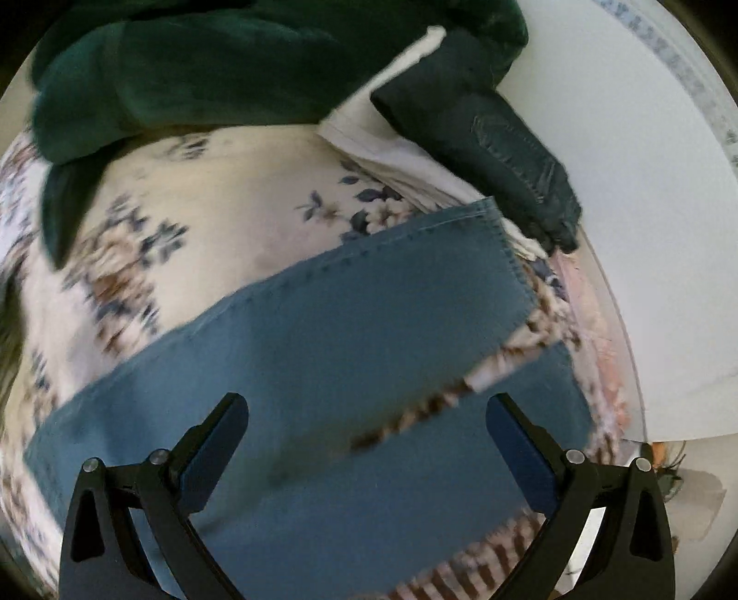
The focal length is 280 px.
Prompt: distance camera the spot at (379, 383)
I need it in cm.
Response: From where the picture was taken, the spot at (379, 383) is about 12.5 centimeters away.

Prompt: What's the z-distance of the spot at (270, 414) from the camera, in cm?
Response: The range from the camera to the spot at (270, 414) is 11.6 centimeters.

Prompt: What's the z-distance of the spot at (377, 362) from the camera, in cm?
Response: The scene depth at the spot at (377, 362) is 12.7 centimeters.

Prompt: Looking at this photo, what's the depth of the spot at (348, 435), in cm?
Response: The spot at (348, 435) has a depth from the camera of 11.9 centimeters.

Prompt: The spot at (185, 415) closer than 19 centimeters to the lens? Yes or no?
Response: Yes

Prompt: Can you tell how far the spot at (144, 391) is from the camera, in cm?
Response: Looking through the camera, the spot at (144, 391) is about 10.4 centimeters away.

Prompt: how about the spot at (307, 399), is it farther than 4.8 centimeters from the camera
Yes or no?
Response: Yes

